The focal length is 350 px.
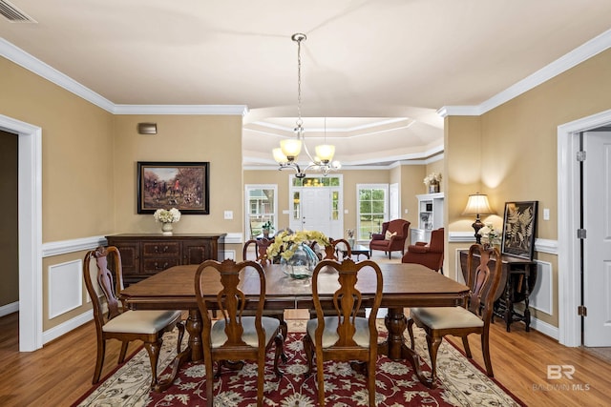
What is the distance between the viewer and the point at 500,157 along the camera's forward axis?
427cm

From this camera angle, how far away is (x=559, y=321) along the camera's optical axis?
3318 millimetres

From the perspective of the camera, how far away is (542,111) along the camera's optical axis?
356 centimetres

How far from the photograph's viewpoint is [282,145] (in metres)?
3.23

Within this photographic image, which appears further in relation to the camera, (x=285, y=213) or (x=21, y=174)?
(x=285, y=213)

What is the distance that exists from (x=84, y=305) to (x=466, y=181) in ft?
16.1

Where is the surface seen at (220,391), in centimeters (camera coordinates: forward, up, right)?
(246, -132, -60)

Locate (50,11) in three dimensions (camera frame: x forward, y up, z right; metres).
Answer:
(2.42, 1.32, -1.76)

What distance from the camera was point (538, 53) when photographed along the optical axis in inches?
122

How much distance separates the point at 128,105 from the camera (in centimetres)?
457

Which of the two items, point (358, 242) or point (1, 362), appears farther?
point (358, 242)

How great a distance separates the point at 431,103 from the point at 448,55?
4.57 feet

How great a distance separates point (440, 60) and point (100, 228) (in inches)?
167

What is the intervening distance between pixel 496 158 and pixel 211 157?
11.9 ft

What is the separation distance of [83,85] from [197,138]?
53.2 inches

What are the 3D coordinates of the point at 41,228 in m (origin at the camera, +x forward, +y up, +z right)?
(3.29, -0.23, -2.48)

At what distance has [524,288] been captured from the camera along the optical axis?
3625mm

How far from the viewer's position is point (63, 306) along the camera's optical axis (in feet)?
11.9

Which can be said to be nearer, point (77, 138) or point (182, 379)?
point (182, 379)

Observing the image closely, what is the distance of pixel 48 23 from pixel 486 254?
3697 mm

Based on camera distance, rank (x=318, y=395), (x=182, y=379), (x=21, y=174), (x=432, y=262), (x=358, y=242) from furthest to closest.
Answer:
(x=358, y=242) > (x=432, y=262) > (x=21, y=174) > (x=182, y=379) > (x=318, y=395)

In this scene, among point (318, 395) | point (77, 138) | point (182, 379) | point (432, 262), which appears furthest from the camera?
point (432, 262)

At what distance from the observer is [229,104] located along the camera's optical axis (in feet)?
14.9
